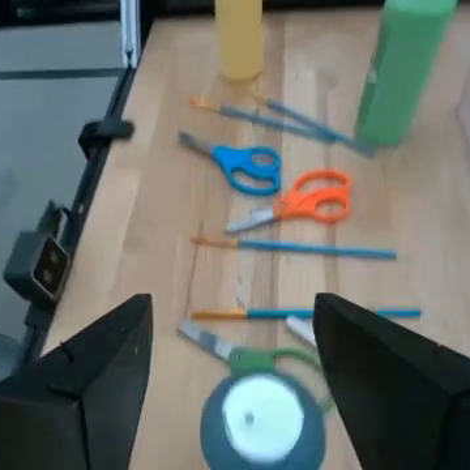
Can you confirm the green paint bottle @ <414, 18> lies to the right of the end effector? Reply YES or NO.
YES
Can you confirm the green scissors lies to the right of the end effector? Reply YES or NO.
YES
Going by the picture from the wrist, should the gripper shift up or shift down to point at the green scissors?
Looks like down.
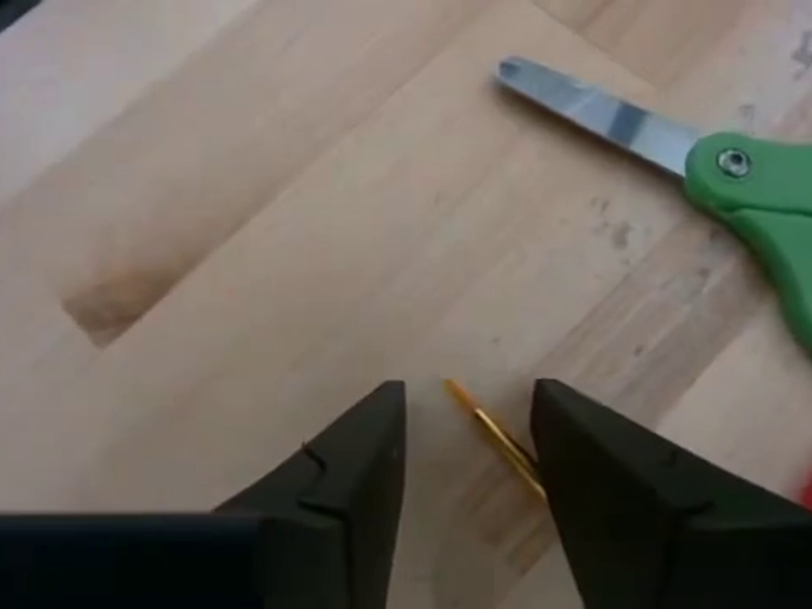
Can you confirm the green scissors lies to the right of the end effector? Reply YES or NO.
YES
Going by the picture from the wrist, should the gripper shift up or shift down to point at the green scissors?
Looks like up.
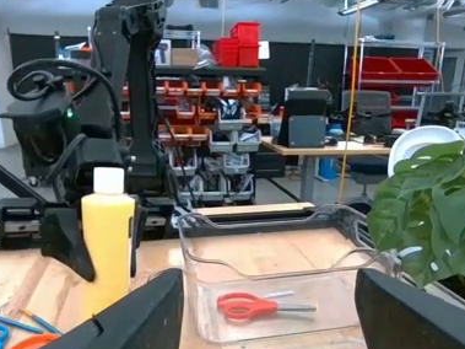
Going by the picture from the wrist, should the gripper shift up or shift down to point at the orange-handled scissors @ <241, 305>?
Looks like down.
